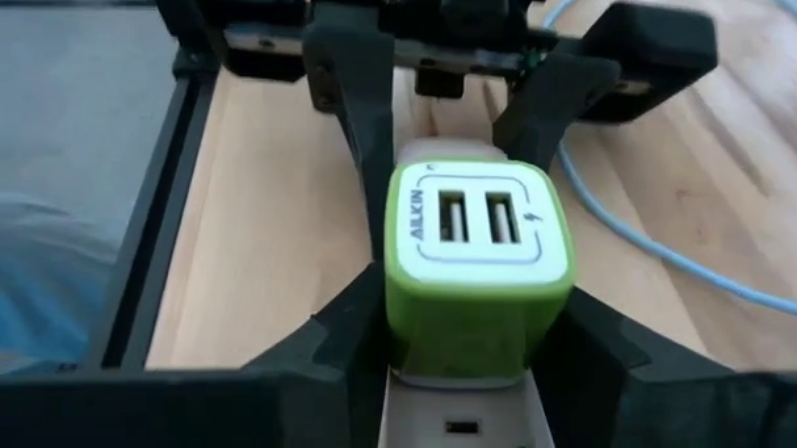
**How far are the gripper fingertips from the plug at 479,258, in cm? Round it. Leave out the unit.**
4

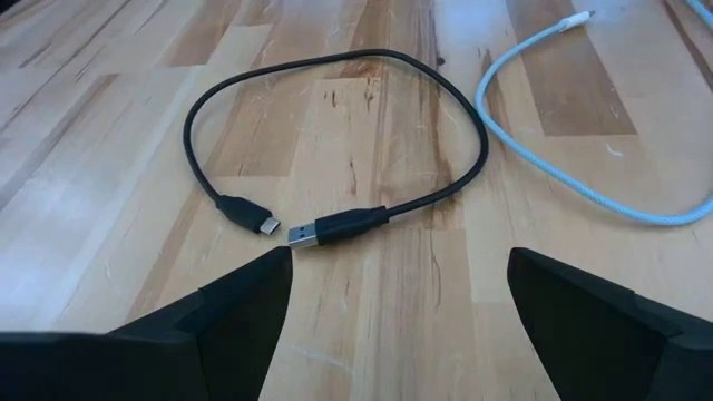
**How far are the gripper fingertips from the USB plug at 338,227, in cm? Round it. Leave out the unit.**
5

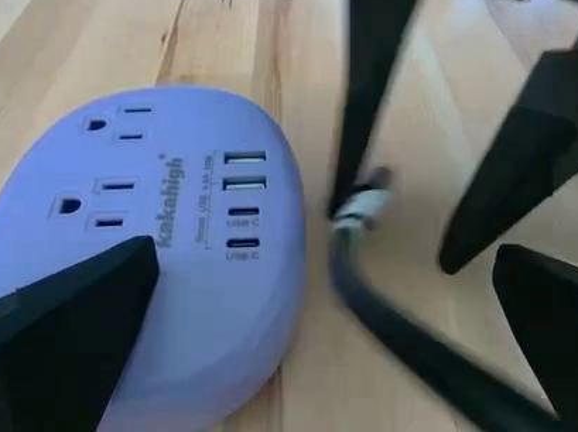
**How far are the gripper fingertips from the purple power hub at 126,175, in cm? Round it. Leave out the unit.**
7

